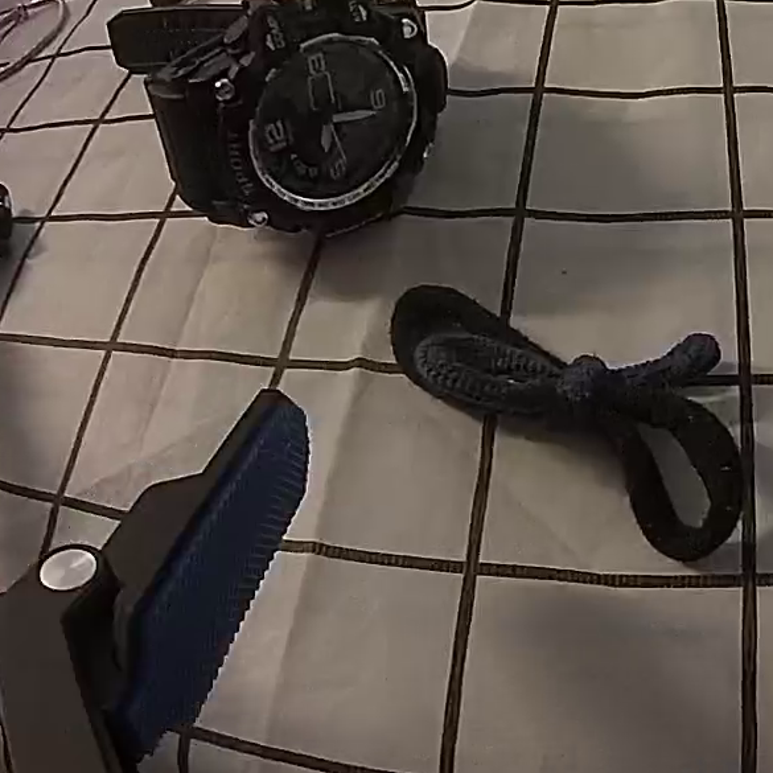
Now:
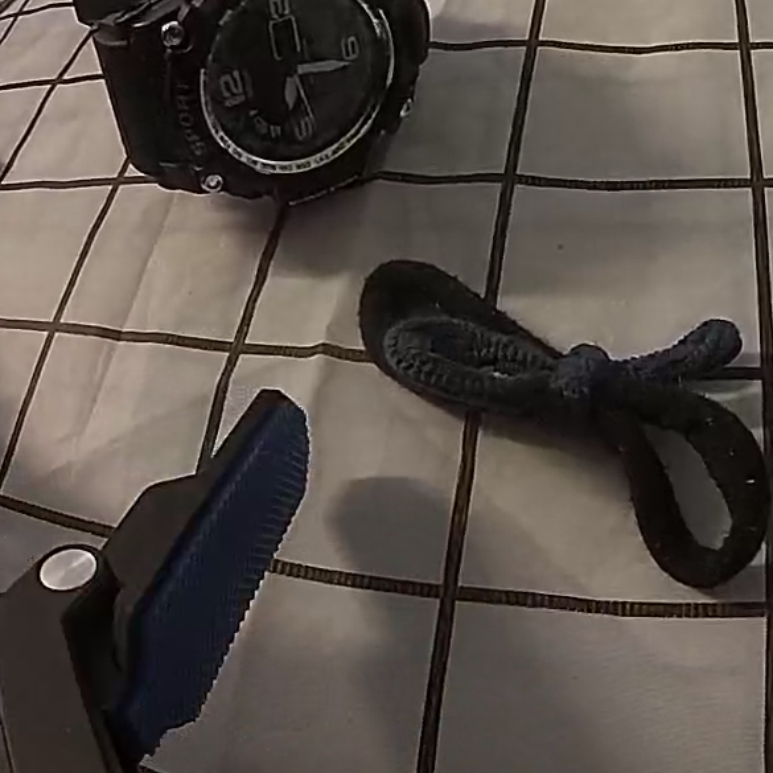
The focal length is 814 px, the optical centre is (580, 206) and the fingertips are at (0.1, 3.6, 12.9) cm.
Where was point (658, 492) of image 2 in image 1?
[650, 481]
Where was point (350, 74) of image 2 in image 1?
[378, 122]
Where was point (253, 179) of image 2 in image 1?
[294, 215]
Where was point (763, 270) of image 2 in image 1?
[741, 290]
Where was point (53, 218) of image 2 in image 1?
[104, 248]
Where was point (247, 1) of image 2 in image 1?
[289, 61]
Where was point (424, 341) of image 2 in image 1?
[449, 354]
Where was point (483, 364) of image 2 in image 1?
[499, 373]
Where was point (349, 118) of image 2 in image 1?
[377, 160]
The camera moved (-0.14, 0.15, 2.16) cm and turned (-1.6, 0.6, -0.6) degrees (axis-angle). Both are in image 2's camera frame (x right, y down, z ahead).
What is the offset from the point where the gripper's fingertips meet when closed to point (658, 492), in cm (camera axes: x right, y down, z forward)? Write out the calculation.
Match in image 1: (650, 481)
Lens distortion: small
Without the rotation = (650, 481) rotated by (1.6, -0.6, 0.6) degrees = (638, 456)
Disparity in y = 456 − 492 = -36 px
Pixels from centre = 456 − 206 = 250 px
Depth = (focal length × move down − pixels from centre × move ahead) ÷ disparity = (814 × 0.15 − 250 × 2.16) ÷ (-36) = (122.1 − 540) ÷ (-36) = -417.9 ÷ (-36) = 11.6 cm
Right of the camera ≈ 1.2 cm
Down from the camera ≈ 4.3 cm
From the fingertips = (right, down, depth) − fingertips = (1.2, 4.3, 11.6) − (0.1, 3.6, 12.9) = (1.1, 0.7, -1.3) cm
Is that point where the fingertips would close? yes
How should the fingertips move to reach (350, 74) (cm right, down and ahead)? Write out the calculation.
Match in image 1: (378, 122)
Lens distortion: small
Without the rotation = (378, 122) rotated by (1.6, -0.6, 0.6) degrees = (369, 97)
Disparity in y = 97 − 74 = 23 px
Pixels from centre = 97 − 206 = -109 px
Depth = (focal length × move down − pixels from centre × move ahead) ÷ disparity = (814 × 0.15 − (-109) × 2.16) ÷ 23 = (122.1 − (-235.44)) ÷ 23 = 357.54 ÷ 23 = 15.5 cm
Right of the camera = (x − centre x) × depth ÷ focal length = (350 − 580) × 15.5 ÷ 814 = -4.4 cm
Down from the camera = (y − centre y) × depth ÷ focal length = (74 − 206) × 15.5 ÷ 814 = -2.5 cm
From the fingertips = (right, down, depth) − fingertips = (-4.4, -2.5, 15.5) − (0.1, 3.6, 12.9) = (-4.5, -6.1, 2.6) cm
Is that point where the fingertips would close? no
